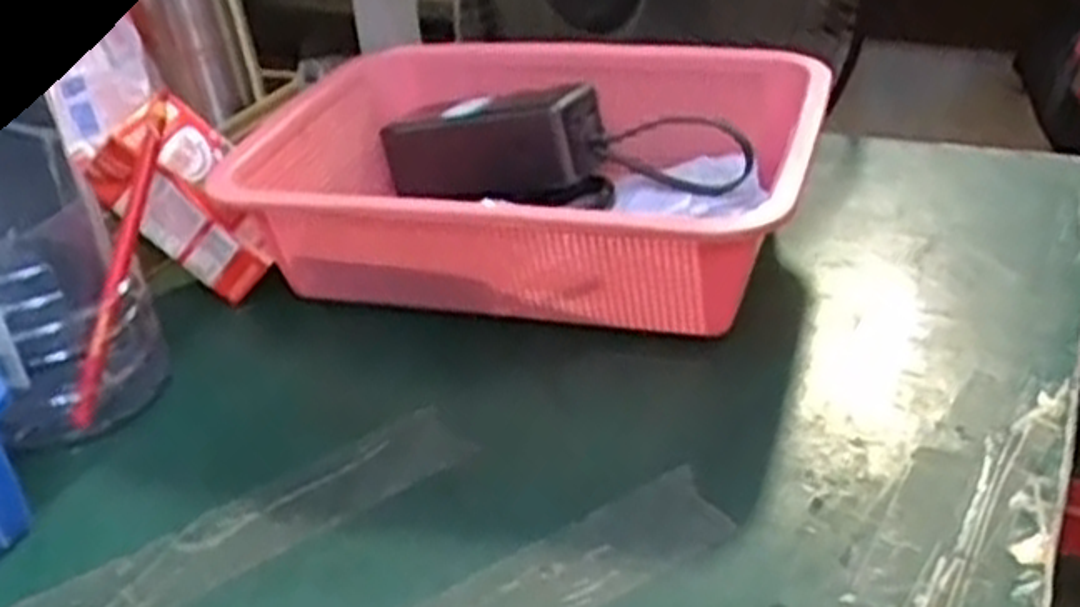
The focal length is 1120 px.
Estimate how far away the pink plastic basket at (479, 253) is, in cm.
62.9
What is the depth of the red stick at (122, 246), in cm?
53.4
